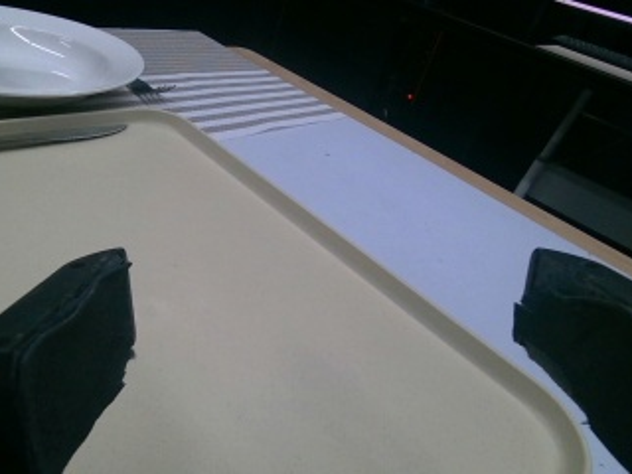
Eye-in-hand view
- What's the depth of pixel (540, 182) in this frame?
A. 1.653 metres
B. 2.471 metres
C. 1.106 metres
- A. 1.653 metres
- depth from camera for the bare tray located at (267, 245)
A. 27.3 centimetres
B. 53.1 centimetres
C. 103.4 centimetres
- A. 27.3 centimetres
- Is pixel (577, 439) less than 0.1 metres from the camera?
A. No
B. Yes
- A. No
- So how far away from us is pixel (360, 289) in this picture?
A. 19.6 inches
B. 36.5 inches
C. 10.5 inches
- C. 10.5 inches
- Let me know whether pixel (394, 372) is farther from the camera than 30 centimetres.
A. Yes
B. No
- B. No
